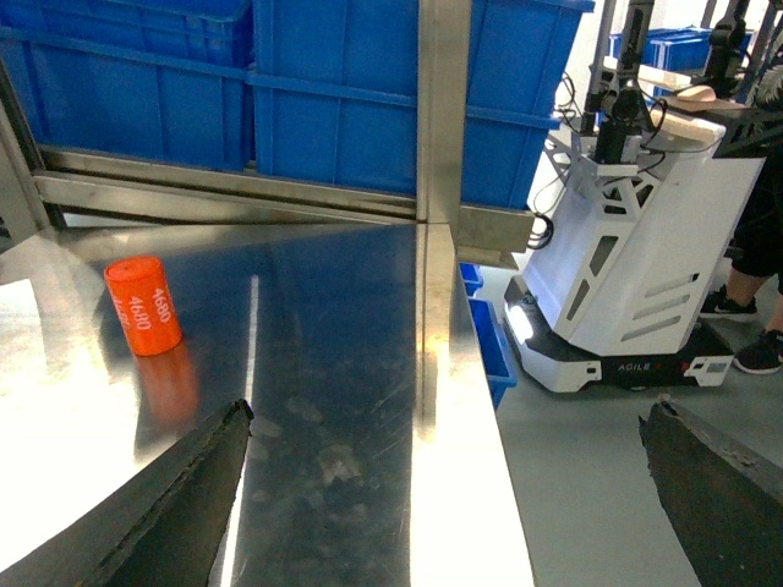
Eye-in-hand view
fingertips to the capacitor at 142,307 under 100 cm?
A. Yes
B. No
A
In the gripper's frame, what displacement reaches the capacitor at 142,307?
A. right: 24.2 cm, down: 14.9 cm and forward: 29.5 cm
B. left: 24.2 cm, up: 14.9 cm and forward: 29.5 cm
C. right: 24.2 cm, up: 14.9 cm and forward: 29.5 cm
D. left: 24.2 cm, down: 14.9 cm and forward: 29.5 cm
D
